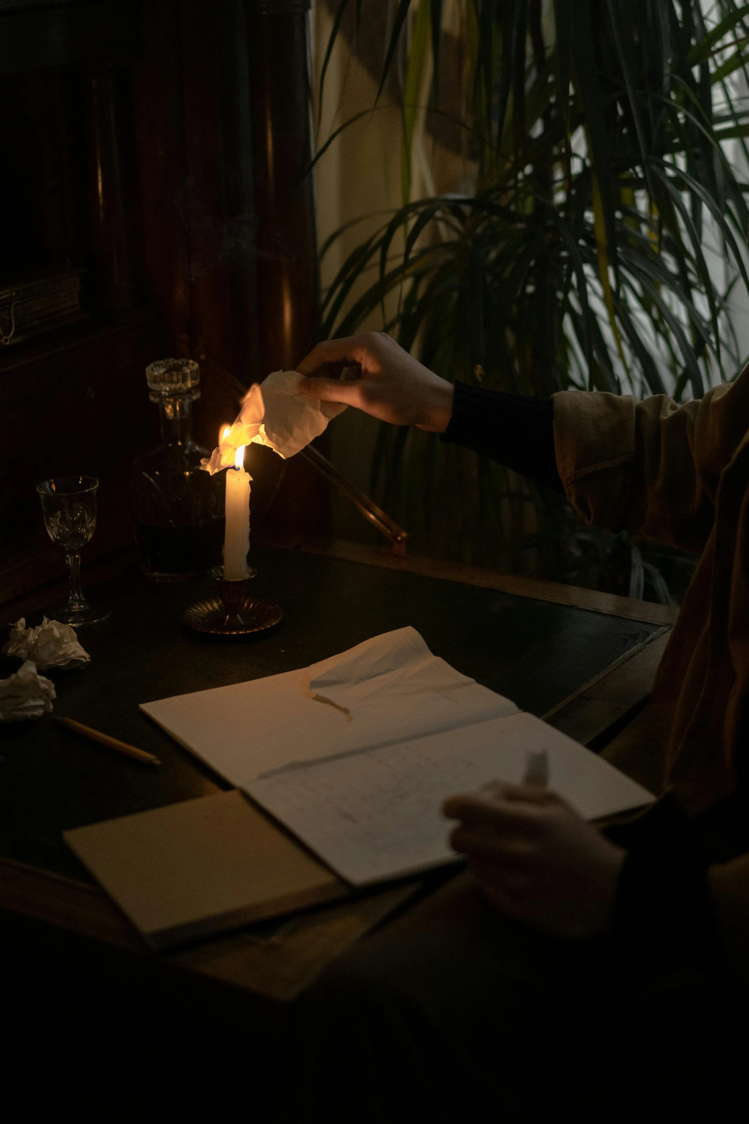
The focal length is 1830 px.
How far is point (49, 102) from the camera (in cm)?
189.9
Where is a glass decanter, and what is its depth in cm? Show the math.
Position in the image: (175, 485)
Opposite edges: (171, 358), (180, 579)
Span in the image = √((180 − 171)² + (579 − 358)²) = 221 px
Real span ≈ 22.4 cm
Distance from the camera = focal length × real span ÷ span in the image = 1830 × 22.4 ÷ 221 = 185.5 cm
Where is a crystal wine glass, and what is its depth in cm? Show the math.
Position in the image: (72, 537)
Opposite edges: (66, 477), (79, 626)
Span in the image = √((79 − 66)² + (626 − 477)²) = 150 px
Real span ≈ 14.3 cm
Distance from the camera = focal length × real span ÷ span in the image = 1830 × 14.3 ÷ 150 = 174.5 cm
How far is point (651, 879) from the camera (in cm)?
127.7
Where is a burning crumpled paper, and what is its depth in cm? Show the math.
Position in the image: (274, 419)
Opposite edges: (200, 462), (341, 402)
Span in the image = √((341 − 200)² + (462 − 402)²) = 153 px
Real span ≈ 14.5 cm
Distance from the camera = focal length × real span ÷ span in the image = 1830 × 14.5 ÷ 153 = 173.4 cm
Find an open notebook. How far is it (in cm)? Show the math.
Position in the image: (380, 754)
Opposite edges: (142, 705), (649, 795)
Span in the image = √((649 − 142)² + (795 − 705)²) = 515 px
Real span ≈ 41.8 cm
Distance from the camera = focal length × real span ÷ span in the image = 1830 × 41.8 ÷ 515 = 148.5 cm
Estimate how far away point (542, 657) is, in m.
1.66
